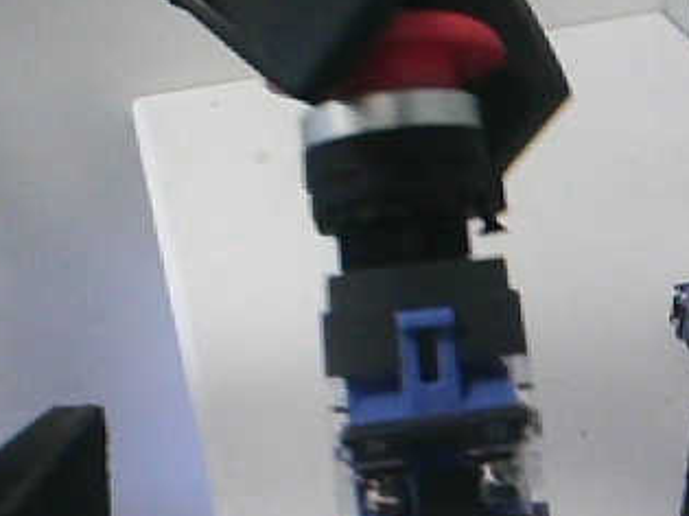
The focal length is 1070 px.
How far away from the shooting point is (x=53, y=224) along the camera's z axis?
95.0 cm

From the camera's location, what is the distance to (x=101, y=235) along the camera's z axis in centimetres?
96.9

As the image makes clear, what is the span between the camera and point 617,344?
2.193ft

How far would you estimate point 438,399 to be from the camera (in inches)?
6.03

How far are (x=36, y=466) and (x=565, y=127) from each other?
784 mm

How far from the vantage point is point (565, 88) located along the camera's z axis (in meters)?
0.171

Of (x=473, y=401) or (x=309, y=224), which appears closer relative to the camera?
(x=473, y=401)

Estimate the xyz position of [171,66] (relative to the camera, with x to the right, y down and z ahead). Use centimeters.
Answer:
(-14.1, -15.6, 88.3)

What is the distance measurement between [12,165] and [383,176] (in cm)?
80.0

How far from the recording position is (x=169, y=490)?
3.986 feet

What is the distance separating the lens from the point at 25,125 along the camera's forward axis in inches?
34.73

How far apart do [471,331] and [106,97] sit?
0.771 metres

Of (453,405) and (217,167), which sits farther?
(217,167)

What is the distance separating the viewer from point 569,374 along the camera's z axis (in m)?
0.653

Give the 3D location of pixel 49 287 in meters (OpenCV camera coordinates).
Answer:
(-0.267, 0.026, 0.992)

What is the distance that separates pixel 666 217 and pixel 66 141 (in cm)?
48.5

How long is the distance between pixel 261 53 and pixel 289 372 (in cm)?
52.4

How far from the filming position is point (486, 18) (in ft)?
0.582

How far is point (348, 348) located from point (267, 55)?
4.4cm

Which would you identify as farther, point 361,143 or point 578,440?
point 578,440

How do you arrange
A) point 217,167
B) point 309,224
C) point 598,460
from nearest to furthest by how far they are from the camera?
point 598,460 < point 309,224 < point 217,167

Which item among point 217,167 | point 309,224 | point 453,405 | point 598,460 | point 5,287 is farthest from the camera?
point 5,287

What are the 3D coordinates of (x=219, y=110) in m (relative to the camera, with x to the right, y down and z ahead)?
(-0.101, -0.121, 0.881)
